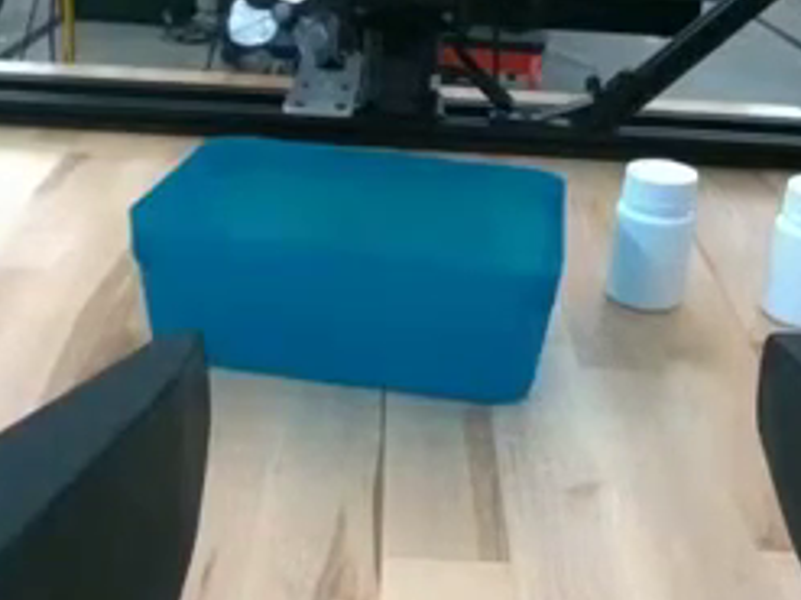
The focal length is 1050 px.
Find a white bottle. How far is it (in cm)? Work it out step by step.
Location: (656, 205)
Edge pixels: (643, 310), (664, 159)
Apparent span = √((664 − 643)² + (310 − 159)²) = 152 px
Actual span ≈ 8.2 cm
Distance = focal length × actual span / apparent span = 1050 × 8.2 / 152 = 56.6 cm
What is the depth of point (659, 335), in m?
0.540
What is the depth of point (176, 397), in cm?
9.2
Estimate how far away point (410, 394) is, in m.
0.475
